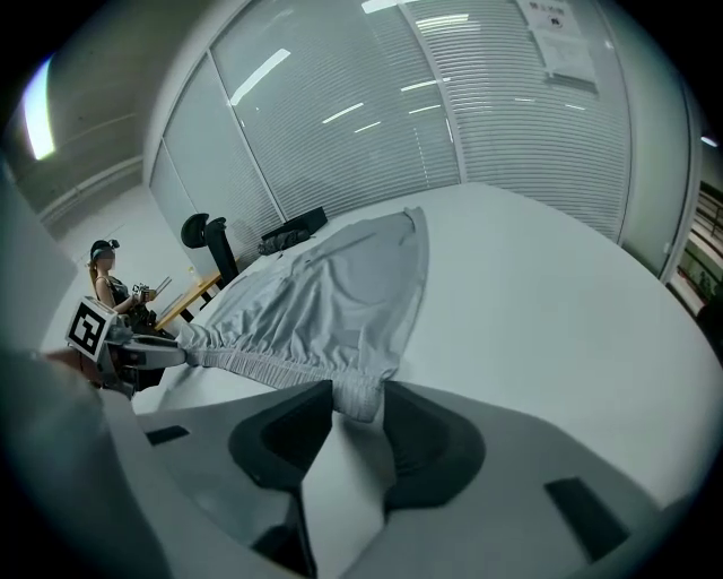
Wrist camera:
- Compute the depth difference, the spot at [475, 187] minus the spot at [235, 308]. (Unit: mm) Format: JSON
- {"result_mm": 195}
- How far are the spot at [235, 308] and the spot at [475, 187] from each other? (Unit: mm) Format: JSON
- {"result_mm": 813}
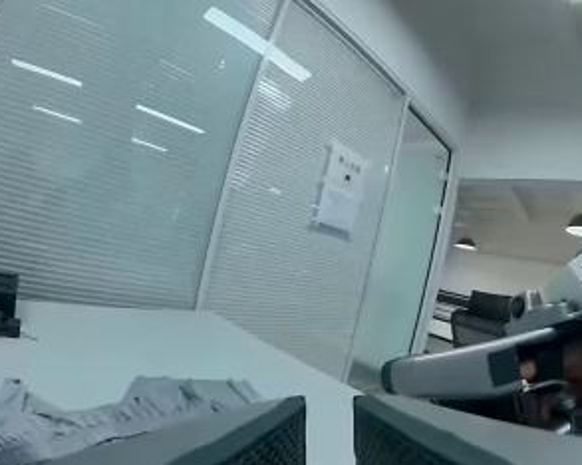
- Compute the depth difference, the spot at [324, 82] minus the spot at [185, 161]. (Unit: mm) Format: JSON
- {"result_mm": 387}
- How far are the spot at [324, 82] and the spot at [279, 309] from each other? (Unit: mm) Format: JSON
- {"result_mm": 1206}
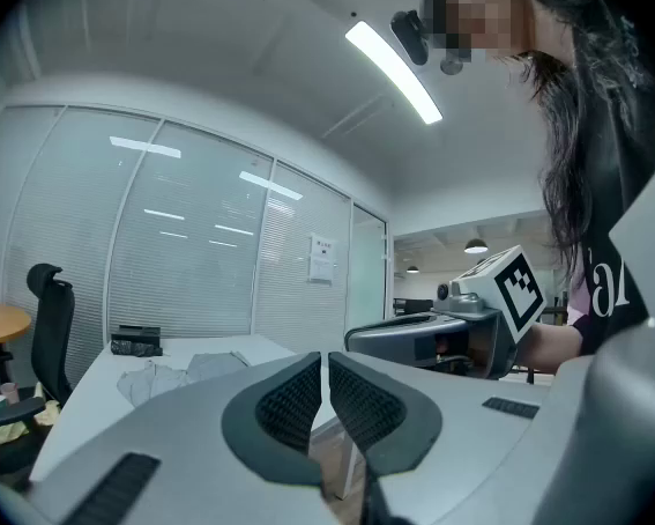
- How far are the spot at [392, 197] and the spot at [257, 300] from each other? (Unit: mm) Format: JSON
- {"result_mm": 2839}
